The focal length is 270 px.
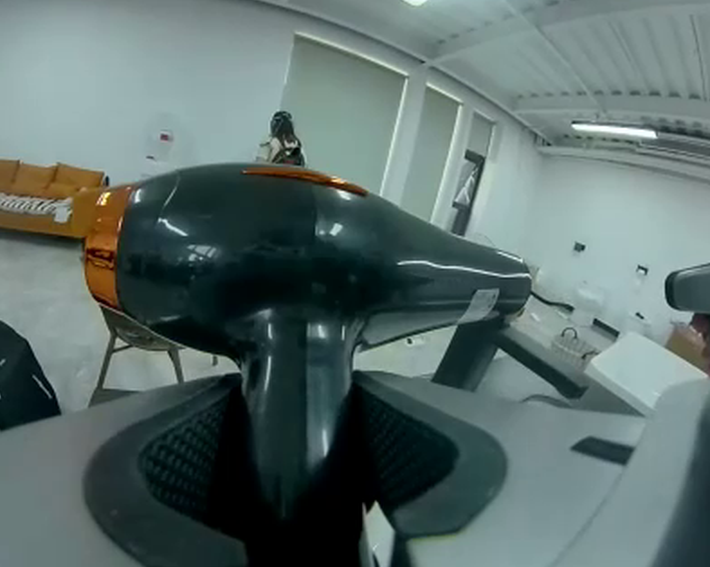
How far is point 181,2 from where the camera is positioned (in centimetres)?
137.8

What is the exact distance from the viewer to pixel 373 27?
7.189 ft

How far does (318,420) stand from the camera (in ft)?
0.251

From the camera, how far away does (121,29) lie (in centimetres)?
121.5

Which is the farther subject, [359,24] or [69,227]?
[359,24]

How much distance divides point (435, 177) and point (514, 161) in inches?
70.98

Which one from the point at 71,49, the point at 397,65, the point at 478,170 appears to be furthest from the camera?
the point at 478,170

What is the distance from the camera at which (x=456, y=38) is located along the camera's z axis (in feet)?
7.445

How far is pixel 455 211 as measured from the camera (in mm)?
4464

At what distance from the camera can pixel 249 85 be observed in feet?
6.894

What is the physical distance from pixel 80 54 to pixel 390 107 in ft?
11.365

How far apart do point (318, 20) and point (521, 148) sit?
3.909 meters

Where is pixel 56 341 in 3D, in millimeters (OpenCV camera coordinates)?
(-1439, 360, 855)

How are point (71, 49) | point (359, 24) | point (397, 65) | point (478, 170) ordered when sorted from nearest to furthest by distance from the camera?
point (71, 49) < point (359, 24) < point (397, 65) < point (478, 170)

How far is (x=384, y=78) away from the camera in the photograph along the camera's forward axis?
281.0 cm

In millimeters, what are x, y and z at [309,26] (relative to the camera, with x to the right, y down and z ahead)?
(-333, -2699, 2103)

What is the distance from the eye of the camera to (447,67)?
9.077ft

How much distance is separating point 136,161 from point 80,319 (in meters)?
1.696

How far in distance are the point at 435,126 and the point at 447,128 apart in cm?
24.7

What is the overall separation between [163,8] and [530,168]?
5928mm

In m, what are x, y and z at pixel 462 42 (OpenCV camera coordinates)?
(1.289, -2.449, 2.235)

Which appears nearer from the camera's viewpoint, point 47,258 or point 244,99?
point 47,258

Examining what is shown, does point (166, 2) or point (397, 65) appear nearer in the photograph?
point (166, 2)
